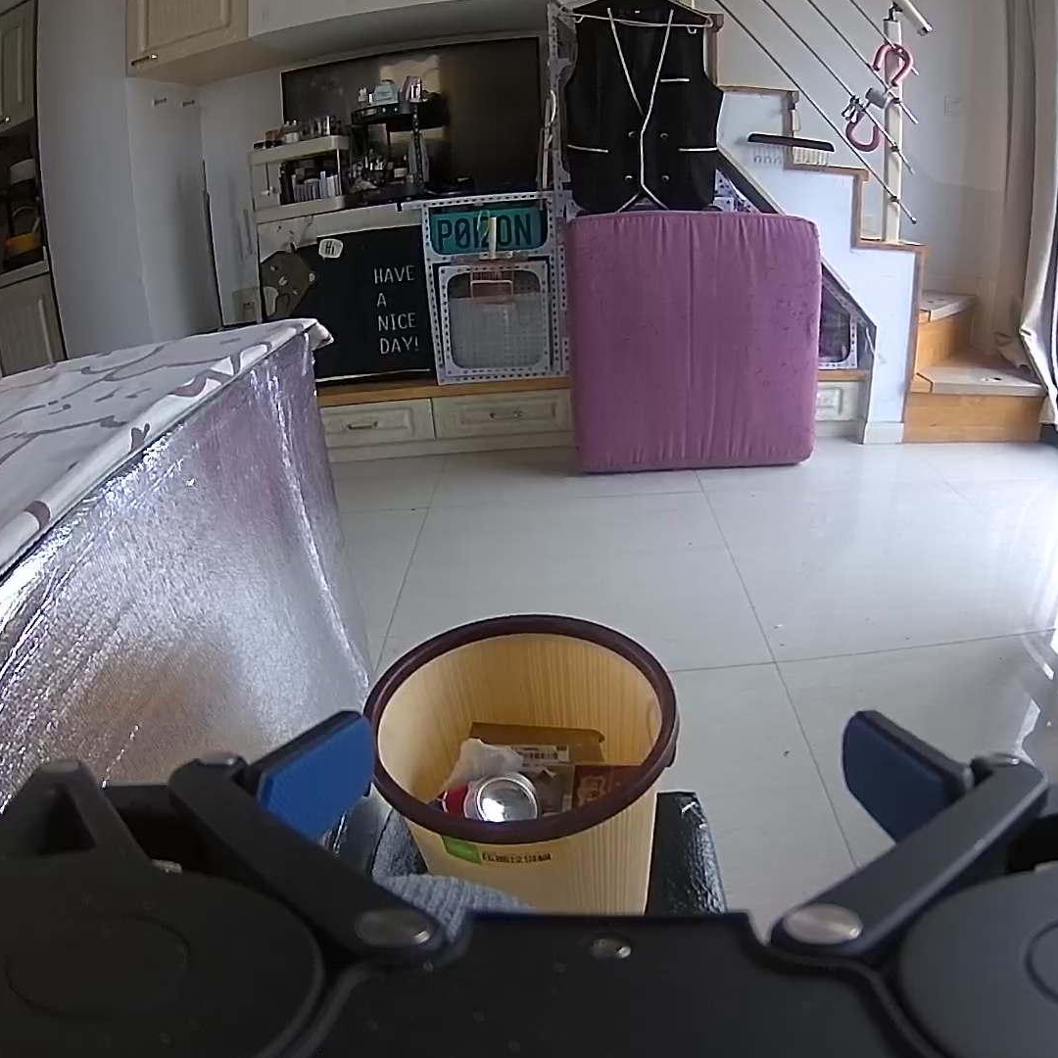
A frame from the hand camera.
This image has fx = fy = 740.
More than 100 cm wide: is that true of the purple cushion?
No.
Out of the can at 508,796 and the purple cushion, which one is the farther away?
The purple cushion.
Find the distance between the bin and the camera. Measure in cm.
67.5 cm.
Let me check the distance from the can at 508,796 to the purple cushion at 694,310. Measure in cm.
172.7 cm.
